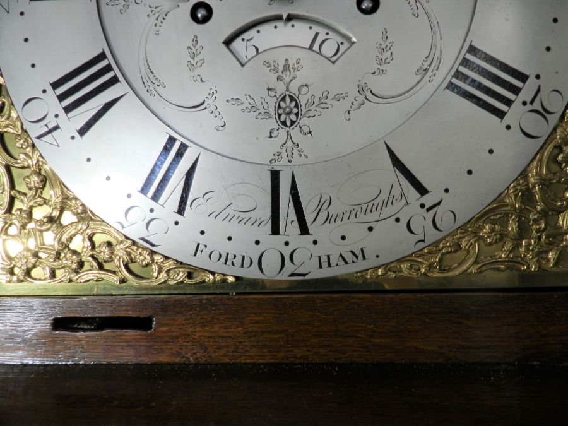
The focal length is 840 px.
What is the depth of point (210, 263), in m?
0.379
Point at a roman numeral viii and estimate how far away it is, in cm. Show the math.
Pixel: (88, 91)
Edge pixels: (77, 131), (106, 54)
Size in the image = sqrt((106 - 77)^2 + (131 - 54)^2) = 82 px
True size ≈ 3.7 cm
Depth = focal length * true size / size in the image = 840 * 3.7 / 82 = 37.9 cm
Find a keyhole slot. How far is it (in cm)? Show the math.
Pixel: (103, 324)
Edge pixels: (51, 324), (153, 324)
Size in the image = 153 - 51 = 102 px
True size ≈ 4.7 cm
Depth = focal length * true size / size in the image = 840 * 4.7 / 102 = 38.7 cm
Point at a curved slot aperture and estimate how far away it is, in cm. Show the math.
Pixel: (289, 37)
Edge pixels: (225, 40), (353, 37)
Size in the image = sqrt((353 - 225)^2 + (40 - 37)^2) = 128 px
True size ≈ 5.7 cm
Depth = focal length * true size / size in the image = 840 * 5.7 / 128 = 37.4 cm
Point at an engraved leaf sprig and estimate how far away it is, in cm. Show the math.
Pixel: (287, 108)
Edge pixels: (284, 59), (291, 161)
Size in the image = sqrt((291 - 284)^2 + (161 - 59)^2) = 102 px
True size ≈ 4.6 cm
Depth = focal length * true size / size in the image = 840 * 4.6 / 102 = 37.9 cm
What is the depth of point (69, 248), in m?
0.389
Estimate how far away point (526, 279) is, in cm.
37.4
